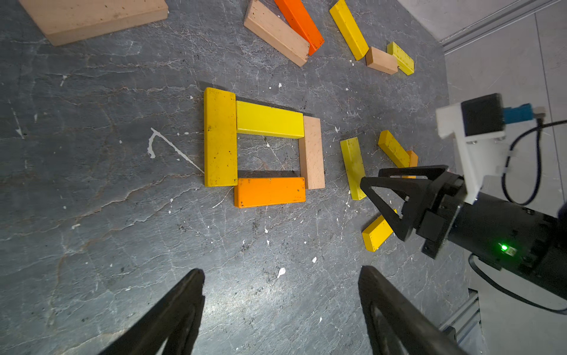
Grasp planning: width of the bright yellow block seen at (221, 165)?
3.0 cm.
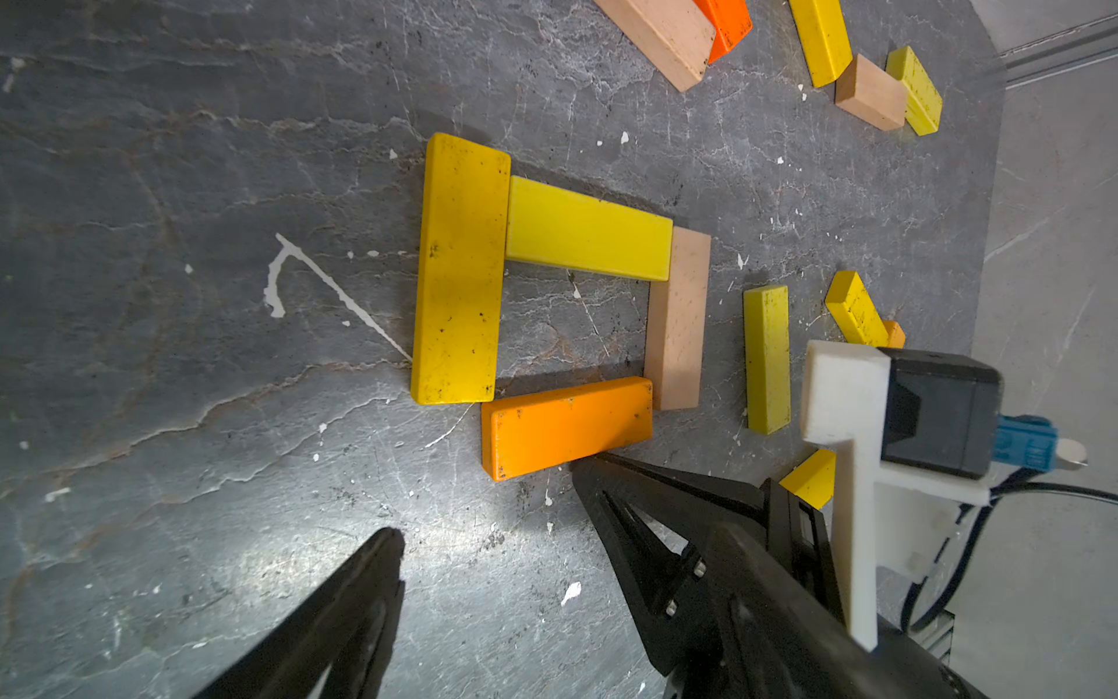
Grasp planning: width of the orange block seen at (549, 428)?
3.0 cm.
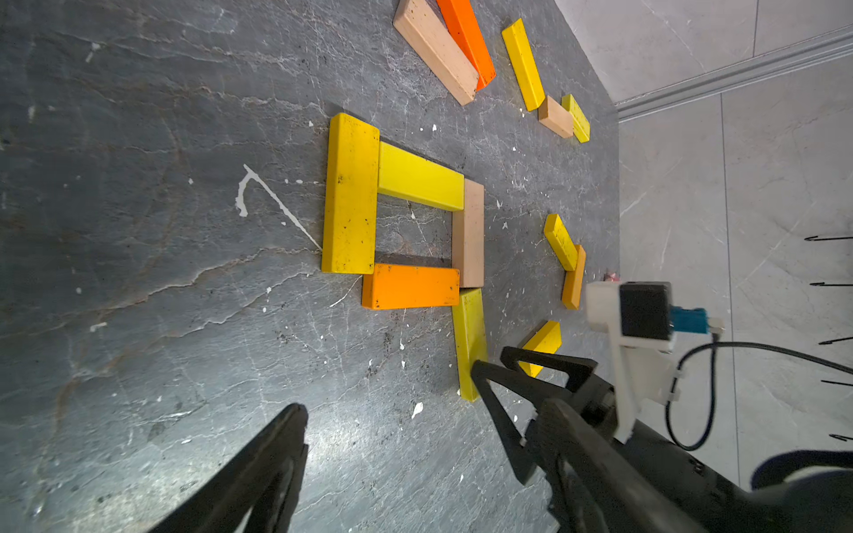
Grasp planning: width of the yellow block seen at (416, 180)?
3.2 cm.
